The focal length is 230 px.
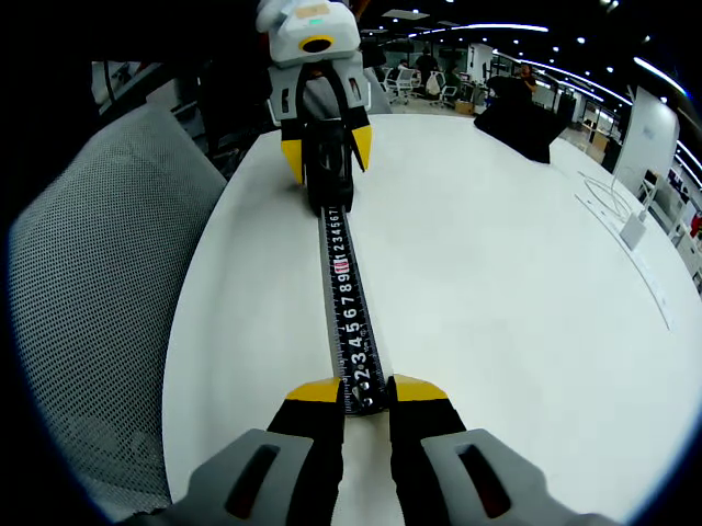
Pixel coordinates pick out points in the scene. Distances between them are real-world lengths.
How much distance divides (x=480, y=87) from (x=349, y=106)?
486.6 cm

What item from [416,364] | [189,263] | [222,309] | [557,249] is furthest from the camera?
[189,263]

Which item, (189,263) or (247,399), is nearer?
(247,399)

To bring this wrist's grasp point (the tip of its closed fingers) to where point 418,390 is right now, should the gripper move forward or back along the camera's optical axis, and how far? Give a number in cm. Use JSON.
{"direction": "back", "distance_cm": 3.9}

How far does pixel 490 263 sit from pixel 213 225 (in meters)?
0.305

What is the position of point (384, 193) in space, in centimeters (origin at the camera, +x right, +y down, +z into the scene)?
(2.7, -8.6, 25.4)

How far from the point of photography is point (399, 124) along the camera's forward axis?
0.457 metres

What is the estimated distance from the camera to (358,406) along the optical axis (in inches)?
4.20

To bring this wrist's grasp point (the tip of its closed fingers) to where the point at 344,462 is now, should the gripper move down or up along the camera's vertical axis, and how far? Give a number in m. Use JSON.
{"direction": "down", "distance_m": 0.045}

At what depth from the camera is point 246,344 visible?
14.5cm

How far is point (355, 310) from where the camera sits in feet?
0.488

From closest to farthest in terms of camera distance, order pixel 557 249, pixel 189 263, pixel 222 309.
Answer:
1. pixel 222 309
2. pixel 557 249
3. pixel 189 263

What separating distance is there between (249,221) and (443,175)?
0.251 m

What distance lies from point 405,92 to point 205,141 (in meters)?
4.008

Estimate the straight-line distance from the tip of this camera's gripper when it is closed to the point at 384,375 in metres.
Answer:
0.011

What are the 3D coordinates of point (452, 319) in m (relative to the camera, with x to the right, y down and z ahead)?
(0.064, 0.035, 0.151)

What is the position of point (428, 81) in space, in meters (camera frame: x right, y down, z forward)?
(1.310, -3.618, 3.274)

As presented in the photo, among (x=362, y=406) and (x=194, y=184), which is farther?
(x=194, y=184)

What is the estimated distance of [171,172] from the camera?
21.3cm

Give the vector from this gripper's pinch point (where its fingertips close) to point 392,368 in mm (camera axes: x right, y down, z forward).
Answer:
(15, -1, 6)

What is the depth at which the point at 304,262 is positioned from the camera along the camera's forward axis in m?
0.191

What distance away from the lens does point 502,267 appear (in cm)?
17.7

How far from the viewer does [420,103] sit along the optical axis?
139.79 inches

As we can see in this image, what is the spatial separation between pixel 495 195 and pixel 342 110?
209 mm

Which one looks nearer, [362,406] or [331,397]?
[331,397]

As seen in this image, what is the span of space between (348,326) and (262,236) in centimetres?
13.7

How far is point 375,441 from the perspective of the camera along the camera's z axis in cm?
10.3
